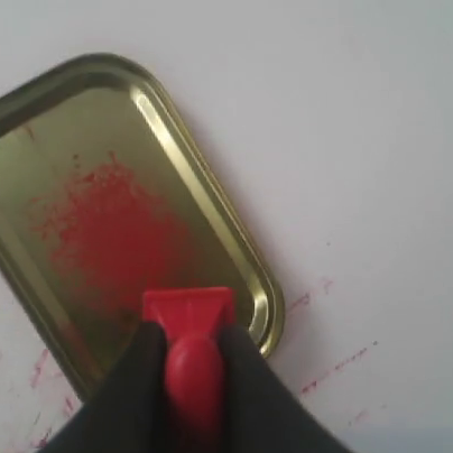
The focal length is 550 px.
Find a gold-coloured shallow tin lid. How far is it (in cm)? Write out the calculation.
Position in the image: (83, 184)
Edges: (17, 294), (214, 179)
Size in the image = sqrt((214 - 17)**2 + (294 - 179)**2) = 228 px
Physical size ~ 8.6 cm
Distance from the camera = focal length * physical size / size in the image = 550 * 8.6 / 228 = 20.7 cm
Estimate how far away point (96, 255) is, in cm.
21.1
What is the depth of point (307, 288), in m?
0.220
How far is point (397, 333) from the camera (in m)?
0.222
